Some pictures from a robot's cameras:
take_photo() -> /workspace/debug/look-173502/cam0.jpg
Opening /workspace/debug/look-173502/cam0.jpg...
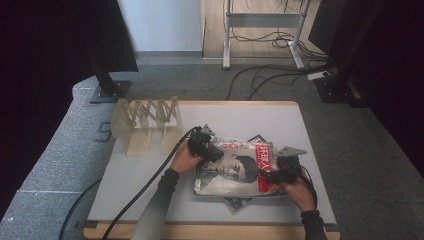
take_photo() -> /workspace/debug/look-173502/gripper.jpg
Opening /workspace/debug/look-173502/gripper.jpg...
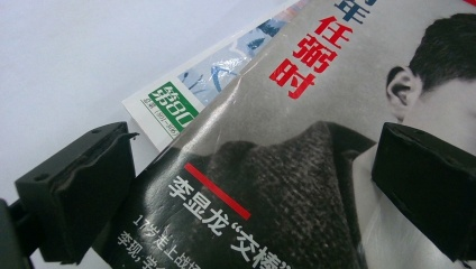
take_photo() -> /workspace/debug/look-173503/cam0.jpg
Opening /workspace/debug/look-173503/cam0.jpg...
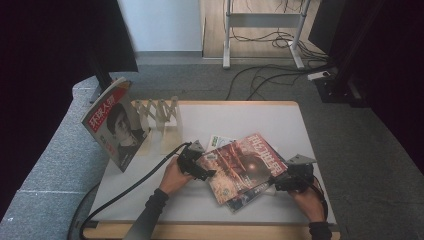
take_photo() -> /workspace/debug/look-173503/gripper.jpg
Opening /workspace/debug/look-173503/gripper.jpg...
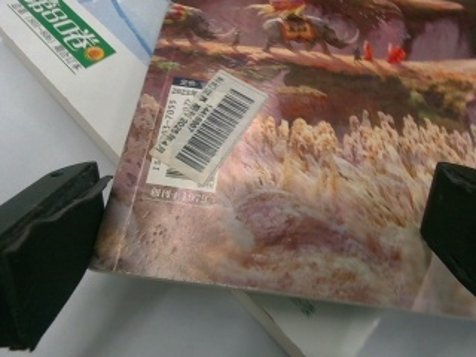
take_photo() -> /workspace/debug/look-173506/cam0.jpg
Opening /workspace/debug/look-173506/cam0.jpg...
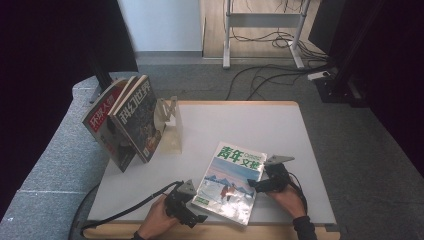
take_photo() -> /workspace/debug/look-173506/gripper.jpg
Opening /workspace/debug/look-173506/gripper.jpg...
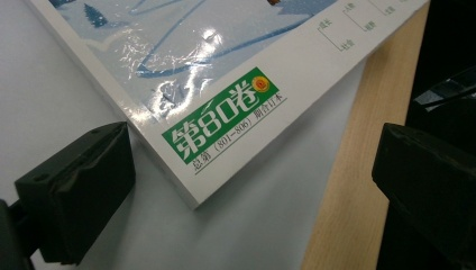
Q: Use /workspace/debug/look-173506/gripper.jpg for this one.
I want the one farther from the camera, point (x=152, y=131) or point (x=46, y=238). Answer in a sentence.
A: Point (x=152, y=131) is further.
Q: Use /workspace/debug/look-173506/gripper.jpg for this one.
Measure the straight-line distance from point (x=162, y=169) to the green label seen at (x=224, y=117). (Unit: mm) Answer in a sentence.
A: It's about 35 mm.
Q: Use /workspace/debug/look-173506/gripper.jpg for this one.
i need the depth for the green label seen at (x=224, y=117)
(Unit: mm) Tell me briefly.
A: Estimated at 110 mm.
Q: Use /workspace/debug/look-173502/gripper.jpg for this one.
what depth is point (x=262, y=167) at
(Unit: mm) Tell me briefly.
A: Around 87 mm.
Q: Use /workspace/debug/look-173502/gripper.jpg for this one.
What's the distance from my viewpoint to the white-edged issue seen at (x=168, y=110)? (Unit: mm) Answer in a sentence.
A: The white-edged issue seen at (x=168, y=110) sits about 125 mm away.
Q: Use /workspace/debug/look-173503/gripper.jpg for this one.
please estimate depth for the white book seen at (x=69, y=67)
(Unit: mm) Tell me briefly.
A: About 123 mm from the camera.
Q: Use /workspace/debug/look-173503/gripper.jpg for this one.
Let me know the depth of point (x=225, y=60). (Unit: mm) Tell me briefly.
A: About 105 mm from the camera.
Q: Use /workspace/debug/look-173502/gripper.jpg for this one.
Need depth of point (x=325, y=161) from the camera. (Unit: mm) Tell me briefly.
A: Approximately 89 mm.
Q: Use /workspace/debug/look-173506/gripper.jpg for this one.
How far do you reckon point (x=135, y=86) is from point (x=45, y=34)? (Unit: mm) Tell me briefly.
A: 52 mm
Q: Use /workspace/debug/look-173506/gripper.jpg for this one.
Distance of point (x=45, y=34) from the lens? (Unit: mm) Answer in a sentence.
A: It's roughly 113 mm from the lens.
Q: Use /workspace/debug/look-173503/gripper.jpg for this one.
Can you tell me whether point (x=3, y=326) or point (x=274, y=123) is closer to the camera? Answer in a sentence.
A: Point (x=3, y=326) is nearer the lens.
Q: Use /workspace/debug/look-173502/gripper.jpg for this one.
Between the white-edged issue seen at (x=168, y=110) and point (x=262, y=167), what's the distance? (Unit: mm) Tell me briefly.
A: Roughly 63 mm.
